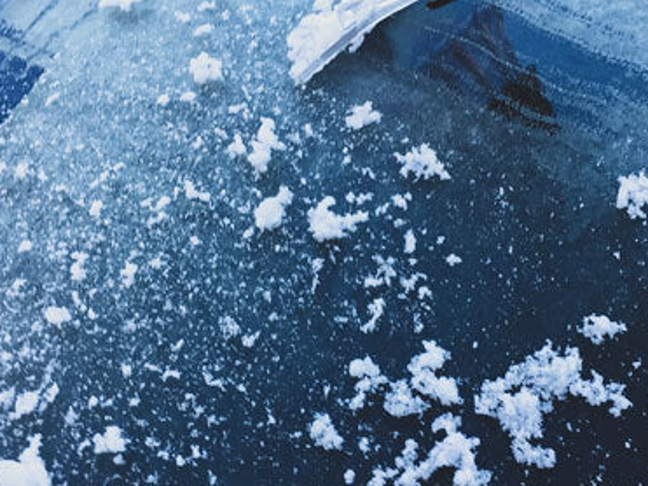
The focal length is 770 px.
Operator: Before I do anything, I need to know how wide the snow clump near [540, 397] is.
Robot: 4.6 cm
